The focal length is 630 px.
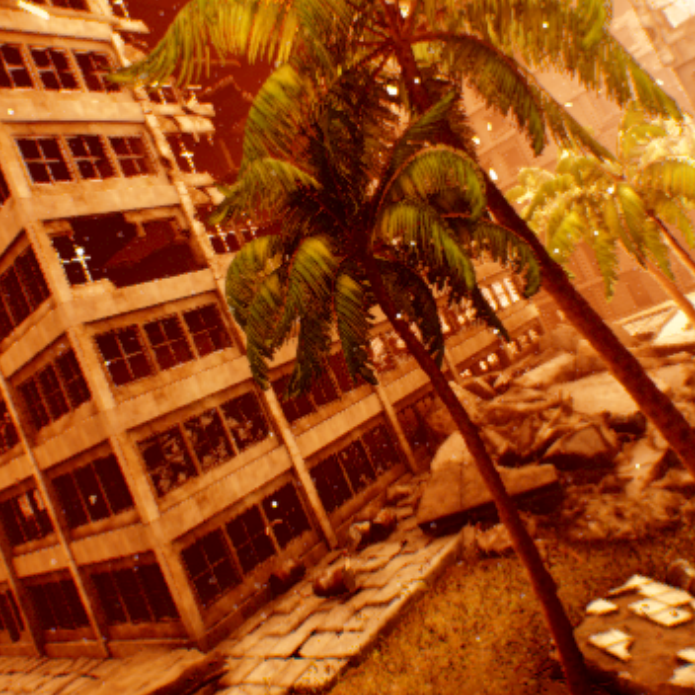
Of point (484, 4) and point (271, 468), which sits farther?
point (271, 468)

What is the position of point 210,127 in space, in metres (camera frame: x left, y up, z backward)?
(4.97, 8.02, -22.03)

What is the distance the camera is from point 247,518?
27.3m

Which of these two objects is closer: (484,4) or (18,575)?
(484,4)

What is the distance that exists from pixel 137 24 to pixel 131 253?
15.6 m

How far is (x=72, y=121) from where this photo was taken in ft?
58.9

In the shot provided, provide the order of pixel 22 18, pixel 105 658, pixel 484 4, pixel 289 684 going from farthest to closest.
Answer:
pixel 105 658, pixel 22 18, pixel 289 684, pixel 484 4

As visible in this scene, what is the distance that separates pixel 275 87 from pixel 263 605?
13844 millimetres

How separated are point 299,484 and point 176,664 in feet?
20.6

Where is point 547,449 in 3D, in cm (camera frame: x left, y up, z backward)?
(-530, -260, -1724)

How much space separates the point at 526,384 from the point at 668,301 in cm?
2428

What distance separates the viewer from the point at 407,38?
359 inches

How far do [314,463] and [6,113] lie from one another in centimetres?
1365

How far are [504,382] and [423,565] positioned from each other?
10.7 metres

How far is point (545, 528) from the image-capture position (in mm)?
15262

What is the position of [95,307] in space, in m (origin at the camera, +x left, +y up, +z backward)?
(6.77, 1.16, -16.81)

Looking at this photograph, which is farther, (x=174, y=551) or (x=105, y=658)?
(x=105, y=658)

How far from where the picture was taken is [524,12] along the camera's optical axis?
8.45 metres

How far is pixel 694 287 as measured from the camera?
42020mm

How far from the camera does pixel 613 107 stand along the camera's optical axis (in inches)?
1847

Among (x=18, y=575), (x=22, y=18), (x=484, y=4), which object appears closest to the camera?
(x=484, y=4)

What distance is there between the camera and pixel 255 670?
13977 millimetres

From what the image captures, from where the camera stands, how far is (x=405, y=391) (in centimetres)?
2487
